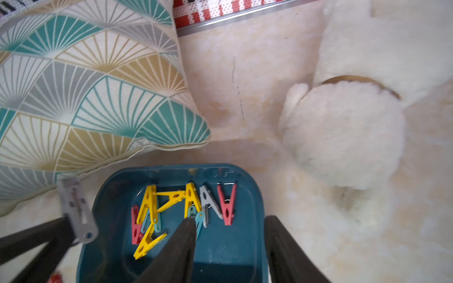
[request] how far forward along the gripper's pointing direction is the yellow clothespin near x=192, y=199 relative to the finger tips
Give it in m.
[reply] about 0.124 metres
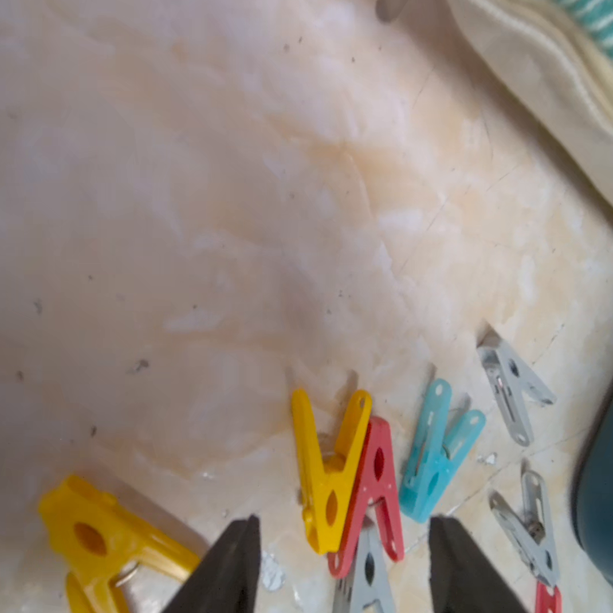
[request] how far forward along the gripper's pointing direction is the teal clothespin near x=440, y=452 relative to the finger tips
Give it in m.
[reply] about 0.067 metres
